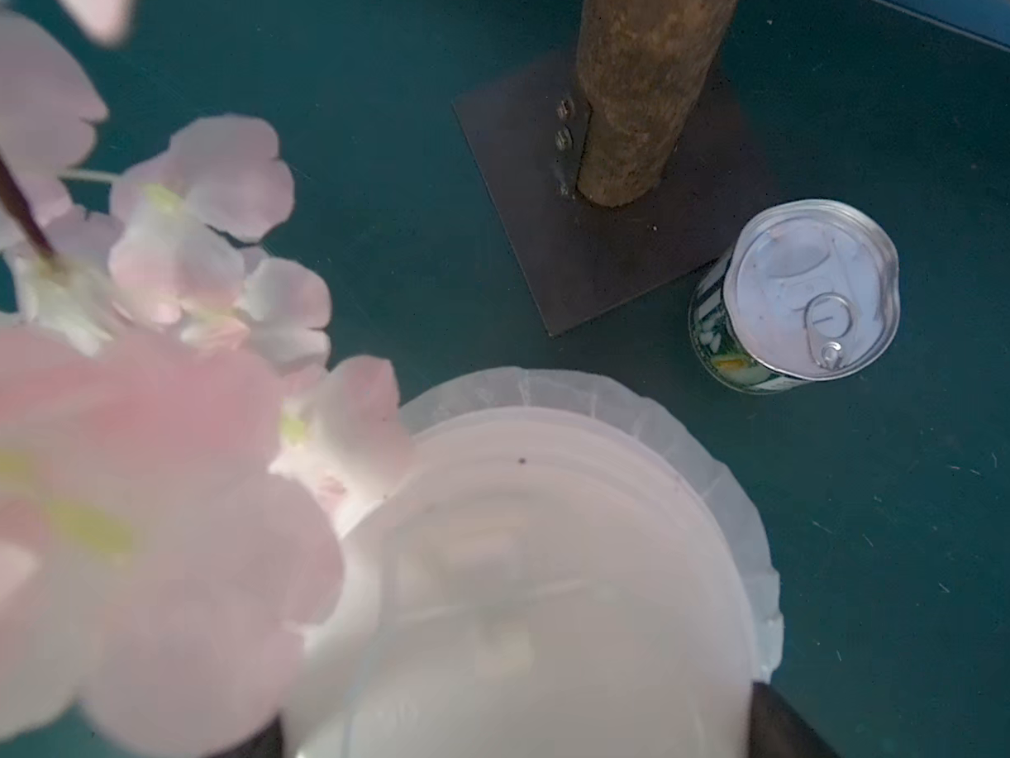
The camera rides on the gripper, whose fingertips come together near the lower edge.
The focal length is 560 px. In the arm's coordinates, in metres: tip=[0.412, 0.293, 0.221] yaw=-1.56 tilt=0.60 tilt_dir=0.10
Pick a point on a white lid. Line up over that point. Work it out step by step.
White lid: at (515, 717)
Where the gripper would land: (502, 740)
Offset right in the image ≈ 0.002 m
Offset up in the image ≈ 0.007 m
Image right, in the arm's axes = (cos(yaw), sin(yaw)) = (cos(-1.56), sin(-1.56)) = (0.011, -1.000)
Image up, in the arm's axes = (-sin(yaw), cos(yaw)) = (1.000, 0.011)
Move = offset right · image right + offset up · image up = 0.002 · (0.011, -1.000) + 0.007 · (1.000, 0.011) = (0.007, -0.002) m
Goal = tip + move = (0.412, 0.293) + (0.007, -0.002) = (0.419, 0.291) m
Length of the move = √(0.007² + (-0.002)²) = 0.007 m
Lined up to begin with (within 0.02 m)? 0.007 < 0.02, so yes
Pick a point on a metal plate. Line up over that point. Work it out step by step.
Metal plate: at (597, 256)
Where the gripper would land: (502, 740)
Offset right in the image ≈ 0.040 m
Offset up in the image ≈ 0.166 m
Image right, in the arm's axes = (cos(yaw), sin(yaw)) = (cos(-1.56), sin(-1.56)) = (0.011, -1.000)
Image up, in the arm's axes = (-sin(yaw), cos(yaw)) = (1.000, 0.011)
Move = offset right · image right + offset up · image up = 0.040 · (0.011, -1.000) + 0.166 · (1.000, 0.011) = (0.166, -0.038) m
Goal = tip + move = (0.412, 0.293) + (0.166, -0.038) = (0.578, 0.255) m
Length of the move = √(0.166² + (-0.038)²) = 0.170 m
Lined up to begin with (within 0.02 m)? 0.170 ≥ 0.02, so no
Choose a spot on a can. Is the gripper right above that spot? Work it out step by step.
Can: at (796, 301)
Where the gripper would land: (502, 740)
Offset right in the image ≈ 0.119 m
Offset up in the image ≈ 0.120 m
Image right, in the arm's axes = (cos(yaw), sin(yaw)) = (cos(-1.56), sin(-1.56)) = (0.011, -1.000)
Image up, in the arm's axes = (-sin(yaw), cos(yaw)) = (1.000, 0.011)
Move = offset right · image right + offset up · image up = 0.119 · (0.011, -1.000) + 0.120 · (1.000, 0.011) = (0.121, -0.118) m
Goal = tip + move = (0.412, 0.293) + (0.121, -0.118) = (0.533, 0.175) m
Length of the move = √(0.121² + (-0.118)²) = 0.169 m
Lined up (within 0.02 m)? 0.169 ≥ 0.02, so no
